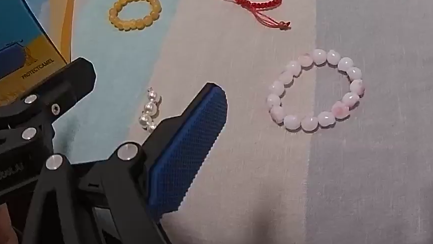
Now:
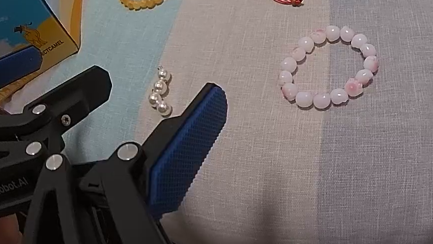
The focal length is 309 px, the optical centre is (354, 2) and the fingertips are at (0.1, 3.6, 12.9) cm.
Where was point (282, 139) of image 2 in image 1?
[270, 162]
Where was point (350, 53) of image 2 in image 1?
[336, 76]
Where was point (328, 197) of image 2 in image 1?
[316, 217]
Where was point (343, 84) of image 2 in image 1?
[330, 107]
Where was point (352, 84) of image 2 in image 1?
[339, 107]
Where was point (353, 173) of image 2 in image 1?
[341, 195]
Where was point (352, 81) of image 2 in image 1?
[339, 104]
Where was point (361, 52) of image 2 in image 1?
[348, 75]
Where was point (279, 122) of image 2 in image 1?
[268, 145]
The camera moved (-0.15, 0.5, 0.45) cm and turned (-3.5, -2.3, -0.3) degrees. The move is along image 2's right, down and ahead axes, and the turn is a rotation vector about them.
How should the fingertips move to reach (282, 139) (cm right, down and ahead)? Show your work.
Same point in image 1: (270, 162)
Lens distortion: too large to triangulate
Estimated depth: about 18.6 cm
Right of the camera: about -4.8 cm
Down from the camera: about 9.1 cm
From the fingertips = (right, down, depth) - fingertips = (-4.8, 9.1, 18.6) - (0.1, 3.6, 12.9) = (-4.9, 5.5, 5.7) cm
If I closed now, would that point be between the fingertips? no
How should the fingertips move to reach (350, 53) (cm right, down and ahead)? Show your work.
Same point in image 1: (336, 76)
Lens distortion: small
Corrected for the turn = (336, 76) rotated by (3.5, 2.3, 0.3) degrees = (348, 56)
Disparity in y = 56 - 53 = 3 px, too small to triangulate
Estimated depth: about 23.8 cm
Right of the camera = (x - centre x) * depth / focal length = (350 - 354) * 23.8 / 309 = -0.3 cm
Down from the camera = (y - centre y) * depth / focal length = (53 - 2) * 23.8 / 309 = 3.9 cm
From the fingertips = (right, down, depth) - fingertips = (-0.3, 3.9, 23.8) - (0.1, 3.6, 12.9) = (-0.4, 0.3, 10.9) cm
If I closed now, would that point be between the fingertips? no
